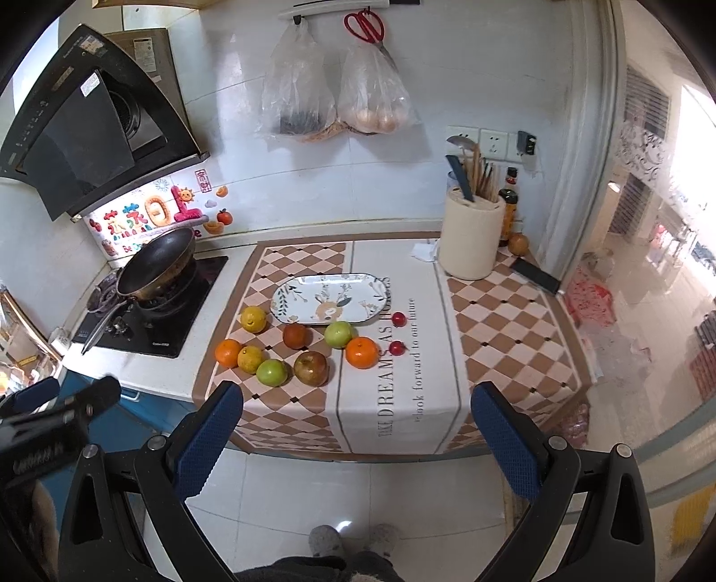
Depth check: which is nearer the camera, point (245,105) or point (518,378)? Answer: Point (518,378).
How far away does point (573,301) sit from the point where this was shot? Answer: 62.3 cm.
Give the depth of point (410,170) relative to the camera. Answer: 69.2 cm.
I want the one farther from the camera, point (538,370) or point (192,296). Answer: Point (192,296).
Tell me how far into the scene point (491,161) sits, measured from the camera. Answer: 63.4 cm.
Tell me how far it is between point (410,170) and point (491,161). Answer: 23.9 cm.
